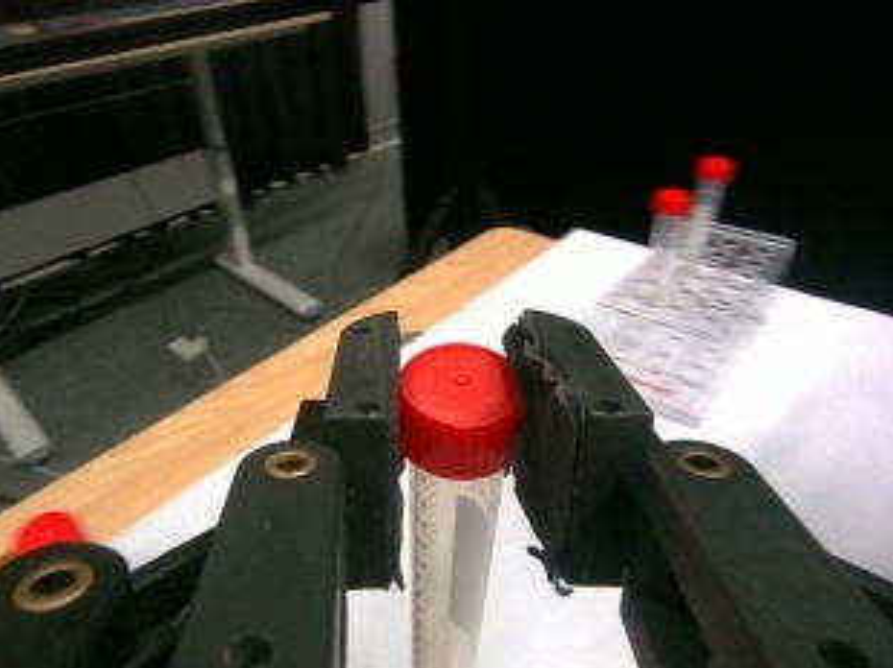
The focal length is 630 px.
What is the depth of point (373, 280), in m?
1.857
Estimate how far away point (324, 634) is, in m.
0.050
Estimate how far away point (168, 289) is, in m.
1.904
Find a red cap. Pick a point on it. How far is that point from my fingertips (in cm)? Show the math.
Where the fingertips would meet: at (453, 388), depth ≈ 11.4 cm
Red cap: at (456, 381), depth ≈ 8.6 cm
Ahead = object depth − fingertip depth = 8.6 − 11.4 = -2.8 cm
Right of the fingertips ≈ -0.2 cm
Down from the fingertips ≈ -0.3 cm
Distance = √(ahead² + right² + down²) = √((-2.8)² + (-0.2)² + (-0.3)²) = 2.8 cm
